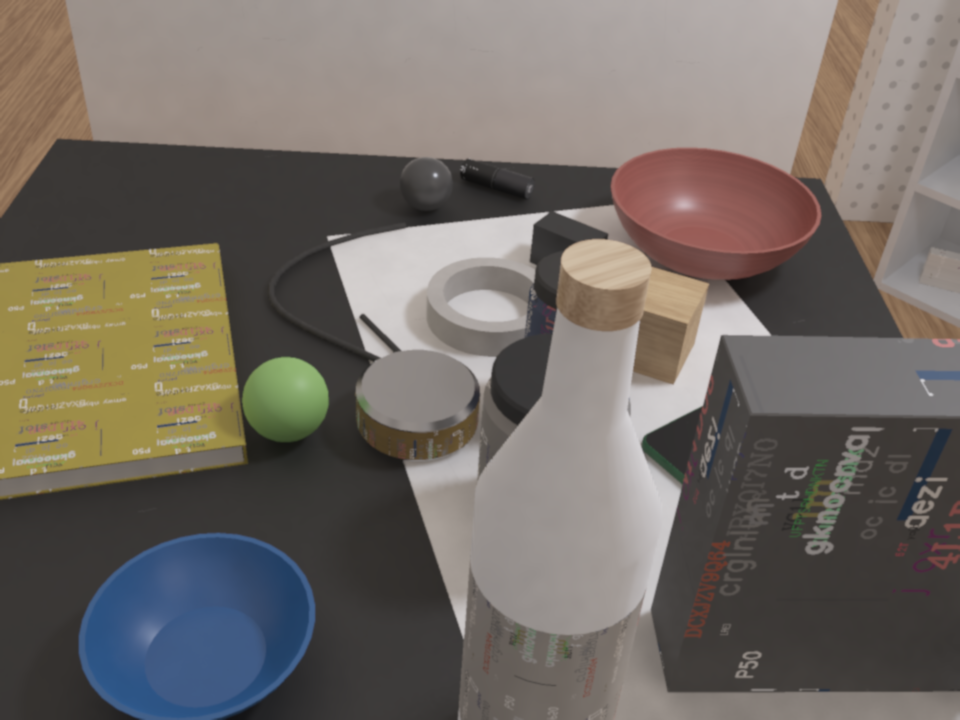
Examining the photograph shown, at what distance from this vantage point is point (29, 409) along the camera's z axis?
2.235 ft

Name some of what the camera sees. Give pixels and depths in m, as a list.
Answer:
- ball [285,399]: 0.659 m
- bowl [713,211]: 0.948 m

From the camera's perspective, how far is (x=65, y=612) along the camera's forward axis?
1.900ft

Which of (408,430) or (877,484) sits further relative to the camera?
(408,430)

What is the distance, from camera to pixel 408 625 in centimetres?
58.5

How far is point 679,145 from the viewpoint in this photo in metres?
1.146

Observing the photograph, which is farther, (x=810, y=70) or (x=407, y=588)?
(x=810, y=70)

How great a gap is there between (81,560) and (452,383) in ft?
0.847

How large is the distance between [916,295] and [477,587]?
1842 mm

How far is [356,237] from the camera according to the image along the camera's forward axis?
895mm

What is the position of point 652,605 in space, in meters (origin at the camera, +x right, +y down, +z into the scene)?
(0.101, 0.144, 0.597)

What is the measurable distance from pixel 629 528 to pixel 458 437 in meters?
0.308

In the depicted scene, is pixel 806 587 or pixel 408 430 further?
pixel 408 430

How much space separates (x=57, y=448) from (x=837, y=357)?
1.564ft

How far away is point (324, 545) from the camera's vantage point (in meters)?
0.628

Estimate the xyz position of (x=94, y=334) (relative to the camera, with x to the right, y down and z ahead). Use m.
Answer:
(-0.282, -0.019, 0.747)

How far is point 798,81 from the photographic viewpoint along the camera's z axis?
1097 mm

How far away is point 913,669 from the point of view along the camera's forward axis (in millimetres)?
554
